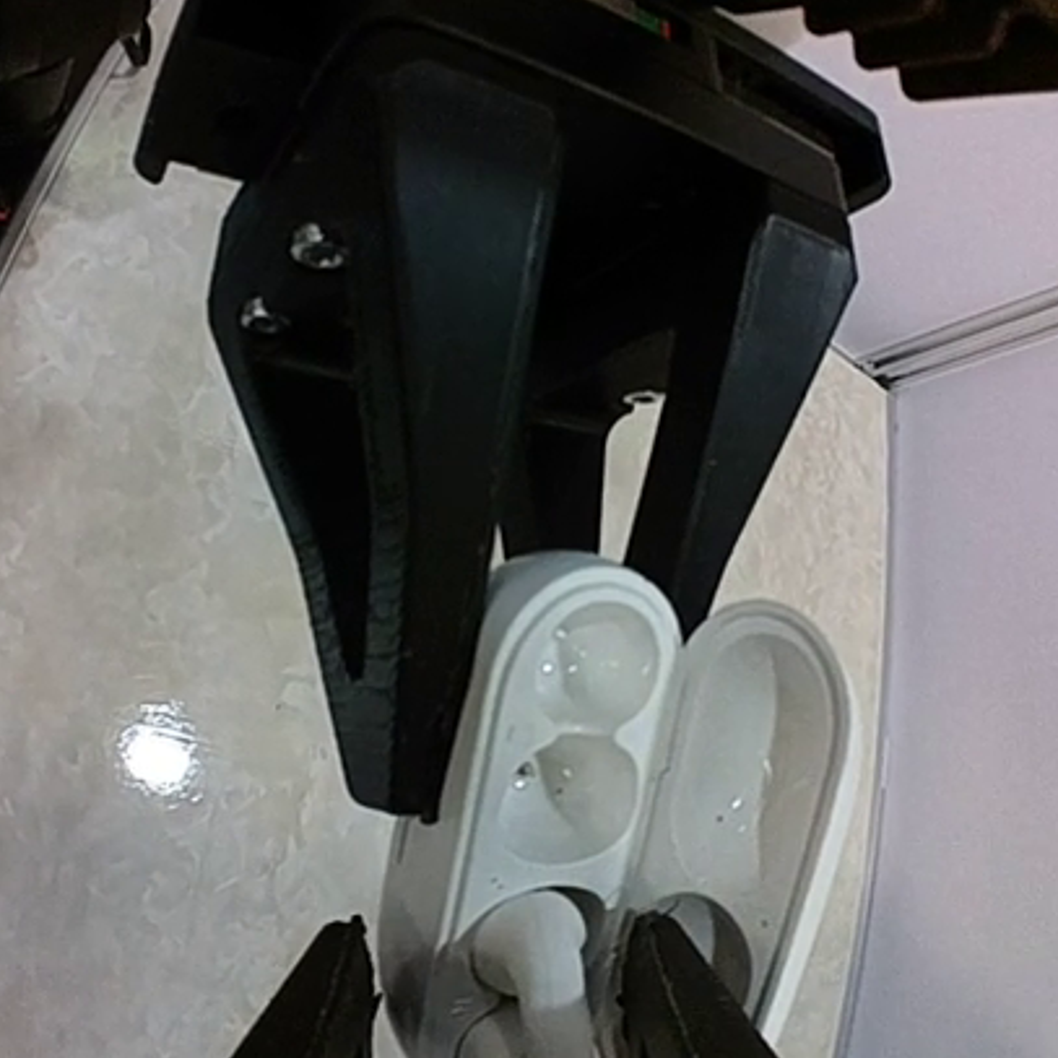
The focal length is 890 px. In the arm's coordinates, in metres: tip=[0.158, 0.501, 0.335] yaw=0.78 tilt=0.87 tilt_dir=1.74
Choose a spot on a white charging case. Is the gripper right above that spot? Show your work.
White charging case: at (635, 773)
Where the gripper would land: (497, 961)
Offset right in the image: about 0.008 m
Offset up in the image: about 0.022 m
Image right, in the arm's axes = (cos(yaw), sin(yaw)) = (cos(0.78), sin(0.78)) = (0.711, 0.703)
Image up, in the arm's axes = (-sin(yaw), cos(yaw)) = (-0.703, 0.711)
Move = offset right * image right + offset up * image up = 0.008 * (0.711, 0.703) + 0.022 * (-0.703, 0.711) = (-0.010, 0.021) m
Goal = tip + move = (0.158, 0.501) + (-0.010, 0.021) = (0.148, 0.522) m
Length of the move = sqrt((-0.010)^2 + 0.021^2) = 0.023 m
Lined up (within 0.02 m)? 0.023 >= 0.02, so no
